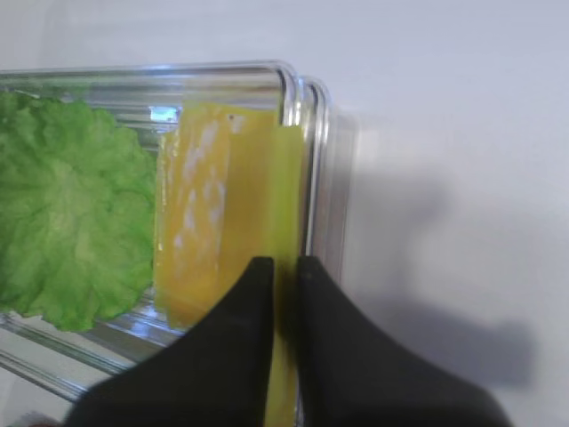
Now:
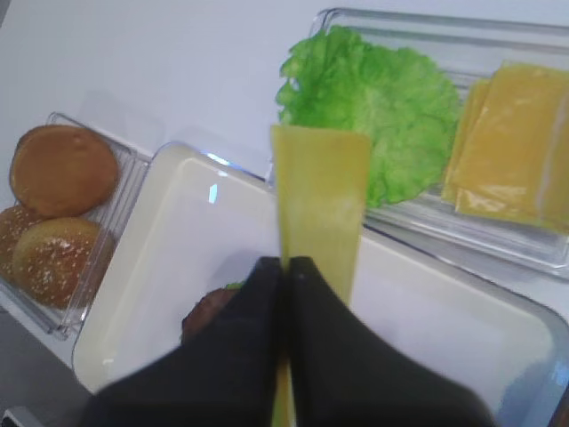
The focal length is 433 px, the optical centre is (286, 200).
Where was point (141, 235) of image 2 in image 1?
out of view
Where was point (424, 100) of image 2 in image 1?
[117, 170]
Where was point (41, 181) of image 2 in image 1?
out of view
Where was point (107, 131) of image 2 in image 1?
out of view
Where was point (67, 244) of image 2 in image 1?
out of view
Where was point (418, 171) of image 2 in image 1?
[128, 270]
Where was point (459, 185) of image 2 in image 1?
[162, 292]
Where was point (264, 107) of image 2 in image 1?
hidden
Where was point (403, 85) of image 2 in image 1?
[91, 153]
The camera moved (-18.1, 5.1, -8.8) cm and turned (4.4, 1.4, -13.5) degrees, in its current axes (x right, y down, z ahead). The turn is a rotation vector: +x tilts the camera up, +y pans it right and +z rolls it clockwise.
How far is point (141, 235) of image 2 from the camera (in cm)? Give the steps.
Match in image 1: out of view, so can't triangulate
Estimated depth ~ 43.3 cm
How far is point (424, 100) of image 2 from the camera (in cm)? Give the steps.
Match in image 1: (117, 170)
Lens distortion: small
With the camera's turn undone = (117, 170) rotated by (-4.4, -1.4, 13.5) degrees = (114, 163)
Shift in x = 114 - 424 = -310 px
Pixels from centre = 114 - 286 = -172 px
Depth = (focal length * move right - pixels from centre * move ahead) / shift = (433 * (-18.1) - (-172) * (-8.8)) / (-310) = (-7837.3 - 1513.6) / (-310) = -9350.9 / (-310) = 30.2 cm
